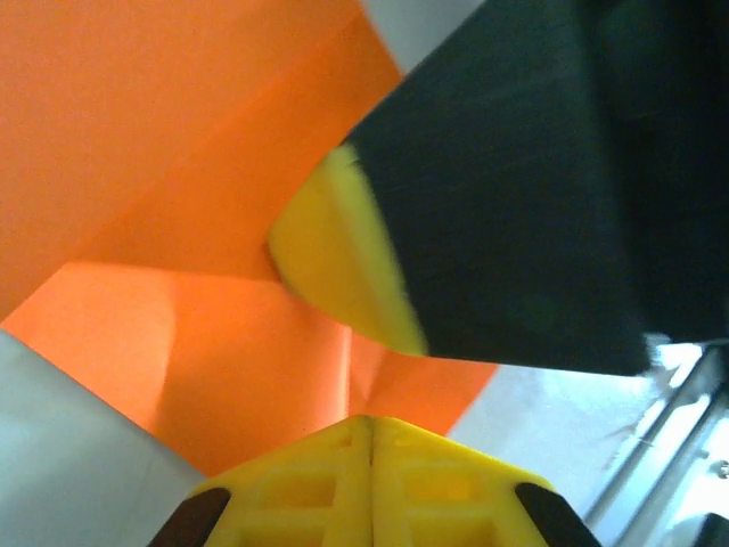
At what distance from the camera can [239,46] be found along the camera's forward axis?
0.09m

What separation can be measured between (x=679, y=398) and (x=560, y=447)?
89mm

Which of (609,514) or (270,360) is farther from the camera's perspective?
(609,514)

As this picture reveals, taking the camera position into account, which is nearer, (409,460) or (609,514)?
(409,460)

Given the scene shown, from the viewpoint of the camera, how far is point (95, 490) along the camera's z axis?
0.279ft

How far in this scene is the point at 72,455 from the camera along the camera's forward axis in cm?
8.3

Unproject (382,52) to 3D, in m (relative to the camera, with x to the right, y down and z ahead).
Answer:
(0.004, -0.053, 0.108)

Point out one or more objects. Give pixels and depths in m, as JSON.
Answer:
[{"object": "paper", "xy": [171, 171], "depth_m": 0.087}]

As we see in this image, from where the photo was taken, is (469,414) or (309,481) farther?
(469,414)

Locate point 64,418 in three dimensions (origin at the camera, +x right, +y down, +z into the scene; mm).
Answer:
(-55, 27, 81)

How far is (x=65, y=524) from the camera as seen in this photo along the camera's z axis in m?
0.08

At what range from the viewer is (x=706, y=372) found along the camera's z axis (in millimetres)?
220

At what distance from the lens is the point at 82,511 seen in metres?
0.08

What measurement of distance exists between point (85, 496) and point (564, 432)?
148mm

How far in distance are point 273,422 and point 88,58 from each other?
81mm

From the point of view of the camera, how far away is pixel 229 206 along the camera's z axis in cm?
9.3

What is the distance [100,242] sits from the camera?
8.2 cm

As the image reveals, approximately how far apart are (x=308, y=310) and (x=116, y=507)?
0.06 meters
